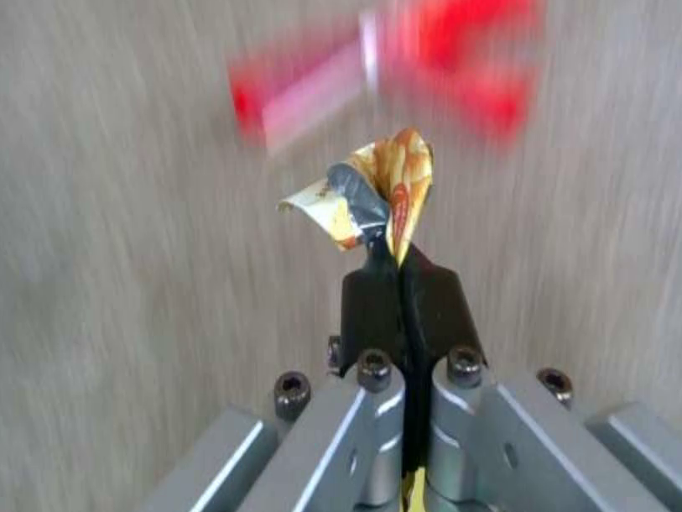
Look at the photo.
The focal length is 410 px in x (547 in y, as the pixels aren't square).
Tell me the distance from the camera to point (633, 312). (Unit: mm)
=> 239mm
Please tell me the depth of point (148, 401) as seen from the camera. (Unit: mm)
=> 297mm
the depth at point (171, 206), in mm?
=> 340mm
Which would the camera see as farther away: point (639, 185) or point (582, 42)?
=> point (582, 42)
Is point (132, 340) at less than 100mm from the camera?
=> no
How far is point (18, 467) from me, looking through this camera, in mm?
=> 299mm
